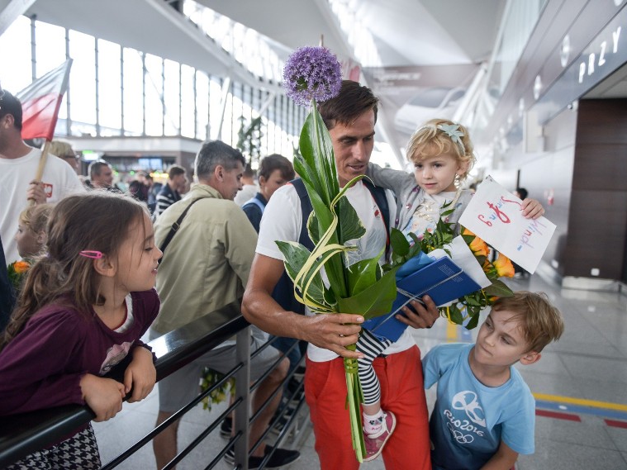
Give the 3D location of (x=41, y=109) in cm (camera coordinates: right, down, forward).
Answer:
(-211, -98, 324)

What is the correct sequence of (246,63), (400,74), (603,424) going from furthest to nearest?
1. (246,63)
2. (400,74)
3. (603,424)

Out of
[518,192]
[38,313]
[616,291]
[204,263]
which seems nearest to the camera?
[38,313]

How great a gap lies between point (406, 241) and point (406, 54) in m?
32.2

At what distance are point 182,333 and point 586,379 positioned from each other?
3.78 metres

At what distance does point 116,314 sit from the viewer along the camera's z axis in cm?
136

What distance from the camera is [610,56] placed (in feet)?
17.9

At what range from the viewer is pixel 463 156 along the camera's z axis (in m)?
1.98

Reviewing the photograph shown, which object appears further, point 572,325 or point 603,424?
point 572,325

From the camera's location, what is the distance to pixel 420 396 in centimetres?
165

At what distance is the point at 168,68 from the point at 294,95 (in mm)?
29508

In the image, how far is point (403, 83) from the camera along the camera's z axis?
13.4m

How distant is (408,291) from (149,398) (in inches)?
112

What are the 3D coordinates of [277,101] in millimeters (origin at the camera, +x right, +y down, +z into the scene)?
(-3457, -12928, 41153)

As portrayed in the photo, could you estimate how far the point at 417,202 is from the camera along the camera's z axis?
6.42 feet

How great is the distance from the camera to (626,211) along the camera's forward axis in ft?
23.4

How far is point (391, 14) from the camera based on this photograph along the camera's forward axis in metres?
20.4

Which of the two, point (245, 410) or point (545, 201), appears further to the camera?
point (545, 201)

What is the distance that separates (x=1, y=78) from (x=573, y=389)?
438 centimetres

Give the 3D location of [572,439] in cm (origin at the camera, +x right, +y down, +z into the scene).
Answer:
(169, 133, 285)

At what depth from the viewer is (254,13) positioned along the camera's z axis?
51.0 feet

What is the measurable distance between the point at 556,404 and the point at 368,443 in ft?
8.23

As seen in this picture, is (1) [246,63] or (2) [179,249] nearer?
(2) [179,249]
